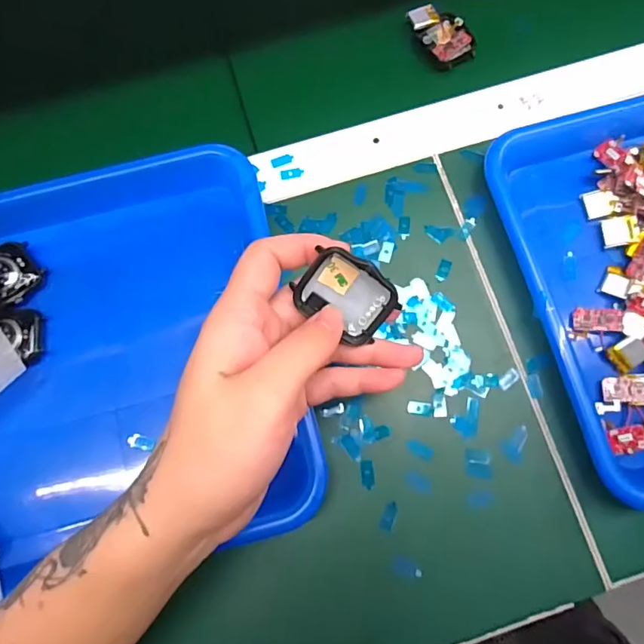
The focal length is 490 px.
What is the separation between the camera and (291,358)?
204mm

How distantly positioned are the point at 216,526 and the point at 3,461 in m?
0.20

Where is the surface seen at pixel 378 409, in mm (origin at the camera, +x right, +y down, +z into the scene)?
(37, 56, 320)

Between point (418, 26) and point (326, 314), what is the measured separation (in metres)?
0.27

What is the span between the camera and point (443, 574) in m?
0.30

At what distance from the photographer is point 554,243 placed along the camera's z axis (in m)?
0.33

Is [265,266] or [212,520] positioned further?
[265,266]

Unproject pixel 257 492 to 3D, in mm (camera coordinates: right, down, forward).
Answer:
(-25, 66, 197)

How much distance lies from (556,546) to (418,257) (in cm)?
19.9

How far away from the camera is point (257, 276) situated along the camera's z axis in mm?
219

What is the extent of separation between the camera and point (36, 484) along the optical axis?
0.34m

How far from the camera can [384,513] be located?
307 millimetres

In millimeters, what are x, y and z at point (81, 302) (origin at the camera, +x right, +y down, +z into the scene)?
(-168, -15, 351)

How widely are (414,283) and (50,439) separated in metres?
0.27

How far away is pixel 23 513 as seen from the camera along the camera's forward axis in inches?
13.27

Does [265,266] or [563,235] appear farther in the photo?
[563,235]

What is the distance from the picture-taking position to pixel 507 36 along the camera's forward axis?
1.518ft

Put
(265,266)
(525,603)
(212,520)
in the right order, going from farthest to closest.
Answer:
(525,603) > (265,266) > (212,520)

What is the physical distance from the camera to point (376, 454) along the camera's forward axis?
31.5 centimetres

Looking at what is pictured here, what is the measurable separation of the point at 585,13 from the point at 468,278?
0.32 m

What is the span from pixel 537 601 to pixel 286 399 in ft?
0.70

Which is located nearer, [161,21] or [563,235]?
[563,235]

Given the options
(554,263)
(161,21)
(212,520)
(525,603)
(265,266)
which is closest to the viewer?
(212,520)
